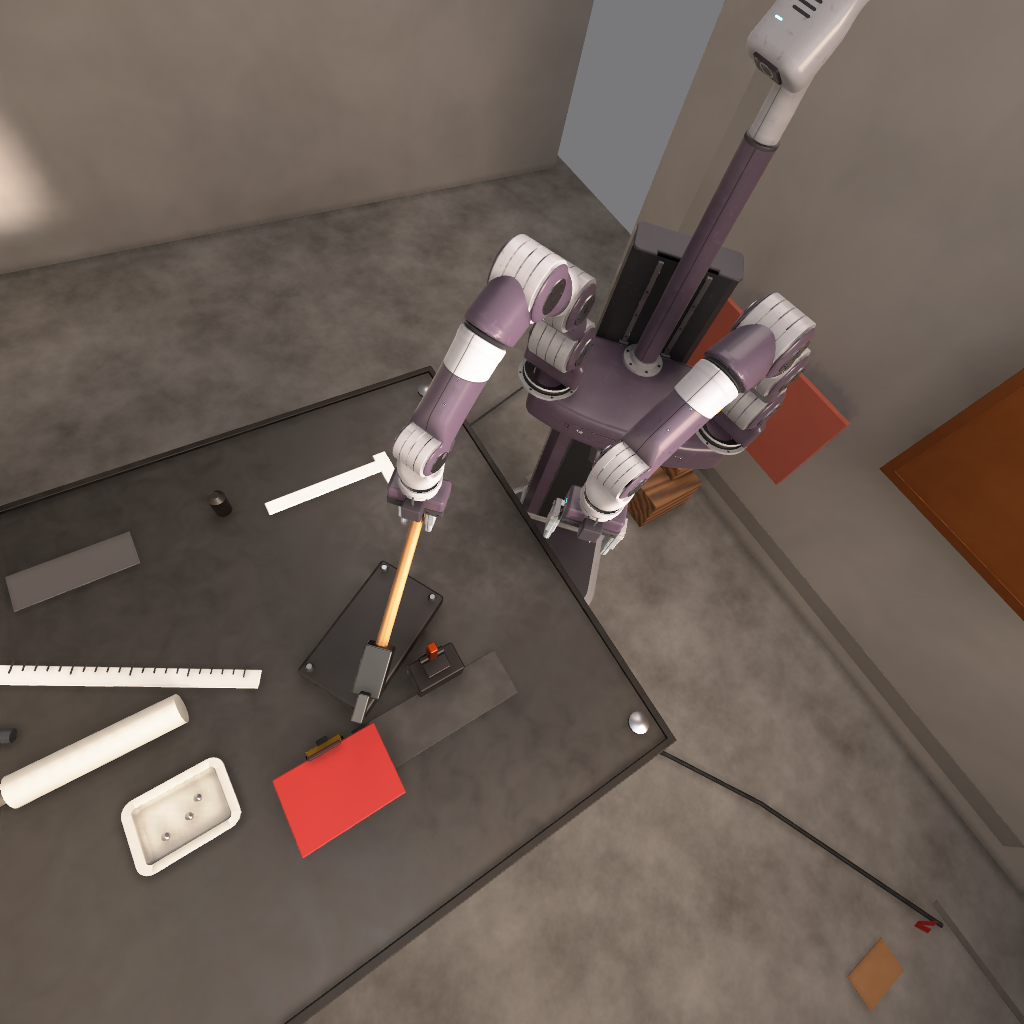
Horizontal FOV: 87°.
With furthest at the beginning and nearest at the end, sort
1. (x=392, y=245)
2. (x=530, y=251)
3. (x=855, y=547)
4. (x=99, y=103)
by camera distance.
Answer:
(x=392, y=245)
(x=99, y=103)
(x=855, y=547)
(x=530, y=251)

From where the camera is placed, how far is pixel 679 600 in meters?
2.182

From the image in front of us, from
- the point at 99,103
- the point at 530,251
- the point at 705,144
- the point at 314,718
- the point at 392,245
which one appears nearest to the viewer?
the point at 530,251

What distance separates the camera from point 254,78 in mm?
2251

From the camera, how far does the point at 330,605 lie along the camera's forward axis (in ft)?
3.743

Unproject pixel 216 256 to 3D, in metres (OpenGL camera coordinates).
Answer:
(-1.423, 1.230, -2.606)

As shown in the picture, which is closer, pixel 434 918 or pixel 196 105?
pixel 434 918

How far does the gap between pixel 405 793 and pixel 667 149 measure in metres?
2.145

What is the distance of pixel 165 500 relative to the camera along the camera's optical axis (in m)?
1.184

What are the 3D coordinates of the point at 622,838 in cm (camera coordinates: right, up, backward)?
(35.8, -105.7, -175.1)

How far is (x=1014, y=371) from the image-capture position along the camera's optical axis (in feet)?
4.370

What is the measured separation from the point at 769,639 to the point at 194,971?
203.4cm

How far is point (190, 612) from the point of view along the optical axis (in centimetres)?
108.7

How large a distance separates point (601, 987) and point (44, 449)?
8.554ft

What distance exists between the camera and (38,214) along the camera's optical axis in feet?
7.355

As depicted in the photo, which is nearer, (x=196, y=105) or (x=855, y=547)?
(x=855, y=547)

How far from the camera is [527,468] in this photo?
92.54 inches

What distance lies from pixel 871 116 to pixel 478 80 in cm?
210.9

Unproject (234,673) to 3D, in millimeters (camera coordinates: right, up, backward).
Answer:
(-537, -312, -1047)

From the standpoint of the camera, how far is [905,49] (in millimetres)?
1267

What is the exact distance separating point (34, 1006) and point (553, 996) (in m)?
1.280

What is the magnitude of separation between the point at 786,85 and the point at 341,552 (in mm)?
1086

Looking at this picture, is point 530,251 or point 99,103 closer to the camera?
point 530,251
